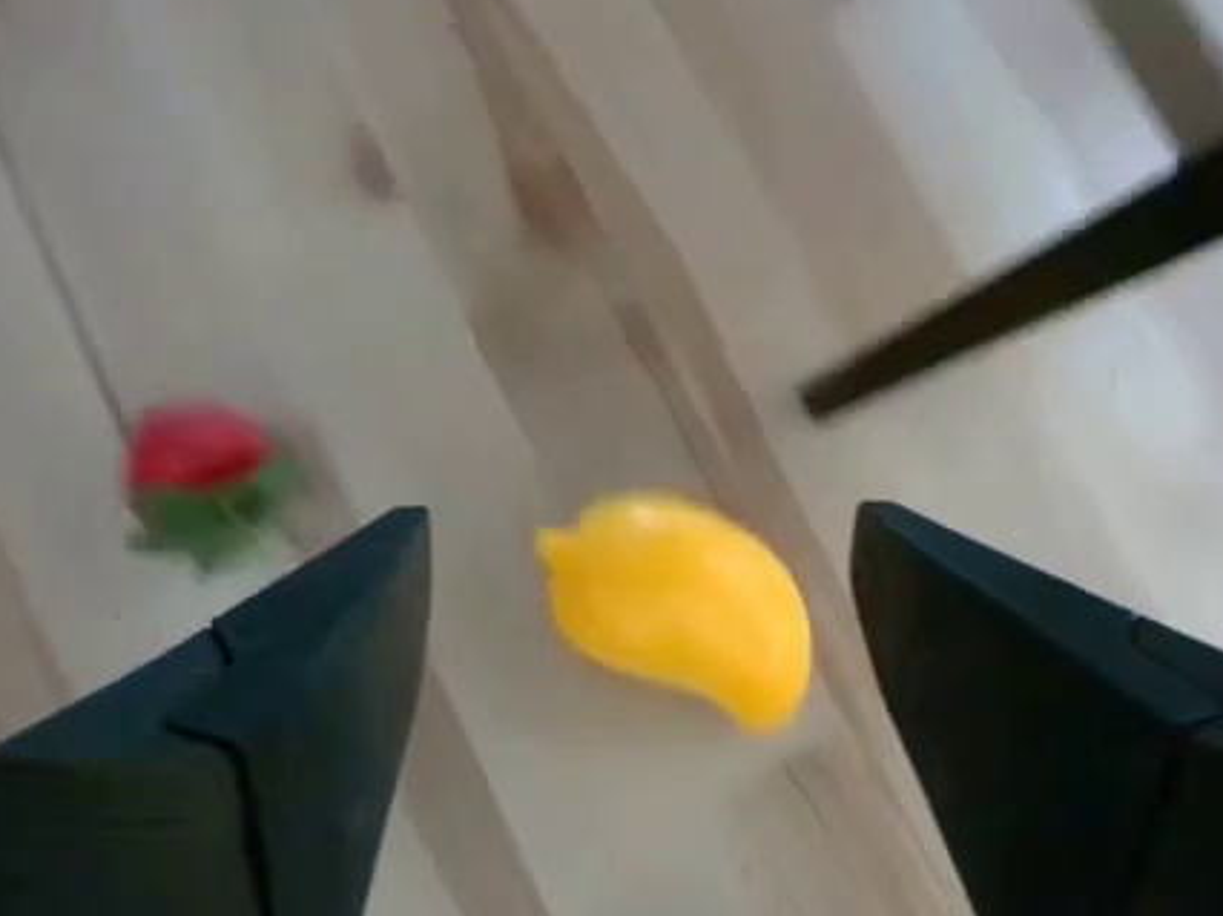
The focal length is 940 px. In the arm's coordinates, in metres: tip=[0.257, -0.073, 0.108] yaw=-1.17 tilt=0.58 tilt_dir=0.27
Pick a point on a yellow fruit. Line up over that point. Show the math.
Yellow fruit: at (673, 601)
Spot straight below the gripper: (590, 577)
Offset right in the image: about 0.018 m
Offset up in the image: about -0.006 m
Image right, in the arm's axes = (cos(yaw), sin(yaw)) = (cos(-1.17), sin(-1.17)) = (0.390, -0.921)
Image up, in the arm's axes = (-sin(yaw), cos(yaw)) = (0.921, 0.390)
Move = offset right * image right + offset up * image up = 0.018 * (0.390, -0.921) + (-0.006) * (0.921, 0.390) = (0.001, -0.019) m
New position = tip + move = (0.257, -0.073) + (0.001, -0.019) = (0.258, -0.092) m
Distance to move = sqrt(0.001^2 + (-0.019)^2) = 0.019 m
Lined up already (within 0.02 m)? 0.019 < 0.02, so yes
